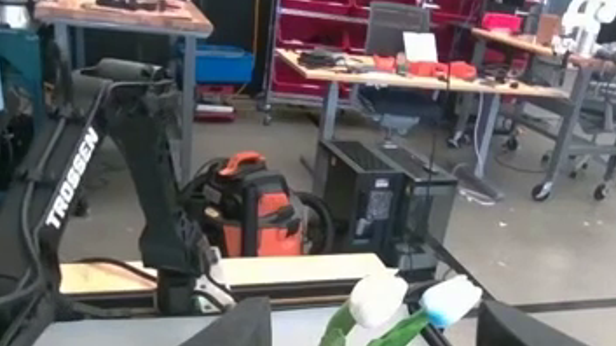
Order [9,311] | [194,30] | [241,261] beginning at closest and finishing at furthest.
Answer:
[9,311], [241,261], [194,30]

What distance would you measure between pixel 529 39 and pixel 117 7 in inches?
111.65

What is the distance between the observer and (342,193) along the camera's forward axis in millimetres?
2571

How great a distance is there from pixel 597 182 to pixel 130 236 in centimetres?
341.8

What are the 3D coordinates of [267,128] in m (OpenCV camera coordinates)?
(-0.300, -0.325, 4.295)

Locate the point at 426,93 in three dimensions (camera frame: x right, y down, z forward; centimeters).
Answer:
(79.8, -52.6, 382.7)

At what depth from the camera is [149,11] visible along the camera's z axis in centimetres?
276.4

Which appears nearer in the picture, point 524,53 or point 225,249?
point 225,249

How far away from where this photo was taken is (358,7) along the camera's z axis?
431.3 centimetres

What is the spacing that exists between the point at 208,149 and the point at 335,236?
142.8 cm

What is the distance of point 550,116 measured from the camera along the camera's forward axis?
437.5 cm

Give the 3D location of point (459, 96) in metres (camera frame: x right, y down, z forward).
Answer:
(1.092, -0.538, 4.084)

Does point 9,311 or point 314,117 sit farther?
point 314,117

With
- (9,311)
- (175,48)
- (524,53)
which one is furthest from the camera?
(524,53)

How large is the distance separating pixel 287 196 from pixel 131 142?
5.066 ft

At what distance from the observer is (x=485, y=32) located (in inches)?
165.75

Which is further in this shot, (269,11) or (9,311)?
(269,11)

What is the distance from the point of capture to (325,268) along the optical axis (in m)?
0.990

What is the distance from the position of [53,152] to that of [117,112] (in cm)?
9.6

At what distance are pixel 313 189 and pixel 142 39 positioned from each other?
4.232 ft

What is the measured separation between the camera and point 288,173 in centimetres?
350.6

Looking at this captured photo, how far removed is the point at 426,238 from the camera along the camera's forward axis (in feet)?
8.679

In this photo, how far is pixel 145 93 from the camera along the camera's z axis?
1.857ft
